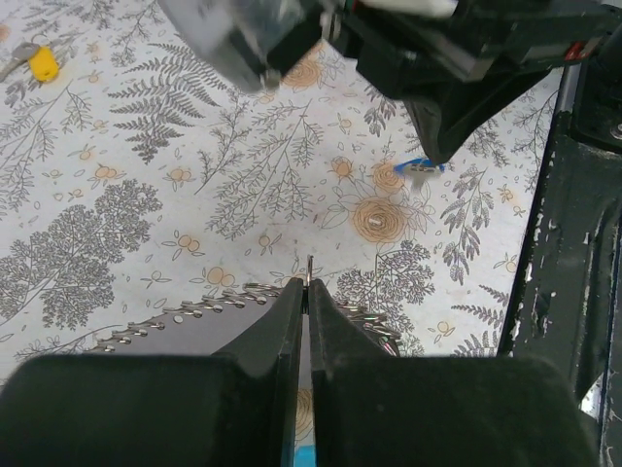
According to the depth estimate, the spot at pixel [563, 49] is 6 in from the camera.
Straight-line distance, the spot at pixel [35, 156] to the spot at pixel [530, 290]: 16 in.
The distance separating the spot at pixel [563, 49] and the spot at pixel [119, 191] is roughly 11 in.
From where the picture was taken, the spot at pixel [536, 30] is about 5 in away.
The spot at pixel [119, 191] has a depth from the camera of 11 in.
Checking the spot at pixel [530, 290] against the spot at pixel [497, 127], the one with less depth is the spot at pixel [530, 290].
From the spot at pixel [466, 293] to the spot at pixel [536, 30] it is 7 in.
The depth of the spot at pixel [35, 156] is 12 in.
